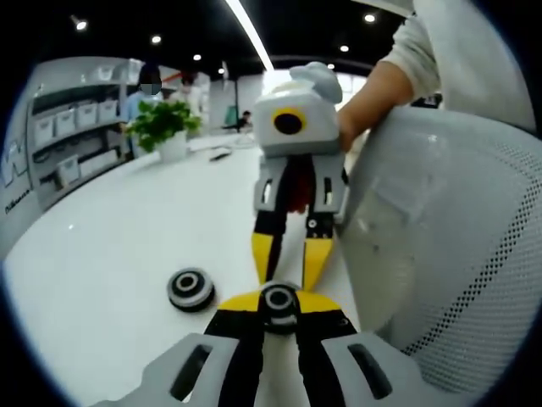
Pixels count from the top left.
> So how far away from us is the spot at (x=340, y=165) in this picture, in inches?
6.0
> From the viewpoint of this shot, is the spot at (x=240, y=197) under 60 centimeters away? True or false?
true
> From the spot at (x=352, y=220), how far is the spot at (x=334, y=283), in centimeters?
12.1
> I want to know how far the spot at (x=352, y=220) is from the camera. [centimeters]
24.4
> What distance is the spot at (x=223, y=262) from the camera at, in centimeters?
17.8
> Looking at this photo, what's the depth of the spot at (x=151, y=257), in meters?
0.175
